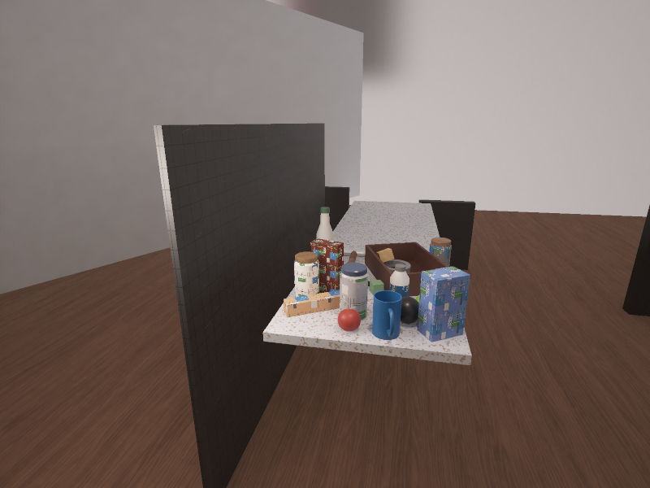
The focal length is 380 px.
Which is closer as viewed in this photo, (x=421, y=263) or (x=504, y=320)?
(x=421, y=263)

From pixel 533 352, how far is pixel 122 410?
2072 millimetres

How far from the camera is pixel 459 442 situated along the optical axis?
1.481 m

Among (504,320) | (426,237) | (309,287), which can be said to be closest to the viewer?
(309,287)

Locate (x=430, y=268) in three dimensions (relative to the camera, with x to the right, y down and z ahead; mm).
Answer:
(365, 86, 1306)

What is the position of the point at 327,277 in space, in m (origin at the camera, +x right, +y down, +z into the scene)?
(0.009, 0.101, 1.131)

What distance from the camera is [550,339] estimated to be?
85.82 inches

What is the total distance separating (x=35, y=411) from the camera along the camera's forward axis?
1.654m

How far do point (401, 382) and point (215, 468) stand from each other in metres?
0.948

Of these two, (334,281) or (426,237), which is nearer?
(334,281)

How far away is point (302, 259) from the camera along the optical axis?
106.3 centimetres

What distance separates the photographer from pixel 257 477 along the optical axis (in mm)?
1342

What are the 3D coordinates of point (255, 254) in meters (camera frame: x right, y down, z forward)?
(-0.265, 0.042, 1.440)

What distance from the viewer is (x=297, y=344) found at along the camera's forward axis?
0.958m

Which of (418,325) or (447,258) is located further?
(447,258)

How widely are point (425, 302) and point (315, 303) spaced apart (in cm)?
30.4

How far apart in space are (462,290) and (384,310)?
0.193m

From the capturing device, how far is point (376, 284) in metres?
1.163

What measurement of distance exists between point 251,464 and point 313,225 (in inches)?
52.89

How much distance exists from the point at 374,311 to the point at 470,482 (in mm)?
865

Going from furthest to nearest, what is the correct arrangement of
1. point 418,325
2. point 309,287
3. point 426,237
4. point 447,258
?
point 426,237 → point 447,258 → point 309,287 → point 418,325

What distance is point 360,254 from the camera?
1.491m

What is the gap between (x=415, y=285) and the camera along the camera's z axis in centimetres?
115.3
